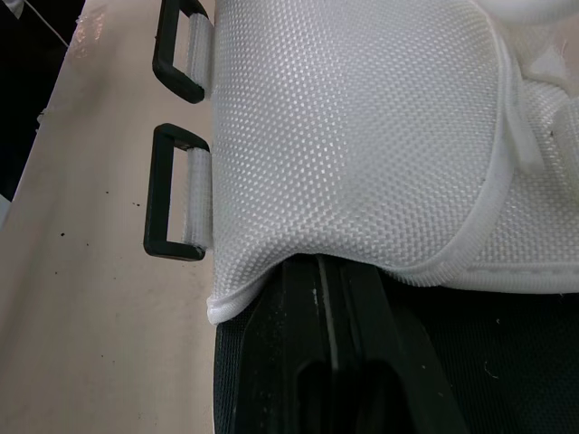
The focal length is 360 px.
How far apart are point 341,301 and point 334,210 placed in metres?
0.017

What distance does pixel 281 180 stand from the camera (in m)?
0.073

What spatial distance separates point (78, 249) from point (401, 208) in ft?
0.451

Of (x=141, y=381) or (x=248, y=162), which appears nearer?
(x=248, y=162)

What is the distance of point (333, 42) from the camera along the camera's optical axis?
85mm

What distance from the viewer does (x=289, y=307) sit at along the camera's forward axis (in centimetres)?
6.0

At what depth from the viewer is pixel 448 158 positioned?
72 mm

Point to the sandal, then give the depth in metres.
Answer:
(362, 136), 0.072 metres

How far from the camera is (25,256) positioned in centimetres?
15.4

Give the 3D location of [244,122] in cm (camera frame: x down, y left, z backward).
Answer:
(-2.2, 1.0, -8.4)

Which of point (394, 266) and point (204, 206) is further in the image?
point (204, 206)

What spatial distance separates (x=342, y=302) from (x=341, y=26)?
0.067m

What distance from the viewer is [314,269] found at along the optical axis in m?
0.065

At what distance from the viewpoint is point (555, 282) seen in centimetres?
7.3

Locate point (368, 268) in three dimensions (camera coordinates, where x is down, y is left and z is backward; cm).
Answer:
(1.0, -1.5, -6.6)

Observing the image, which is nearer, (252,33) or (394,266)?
(394,266)

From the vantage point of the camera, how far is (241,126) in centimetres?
8.5

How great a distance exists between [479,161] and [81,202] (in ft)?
0.533
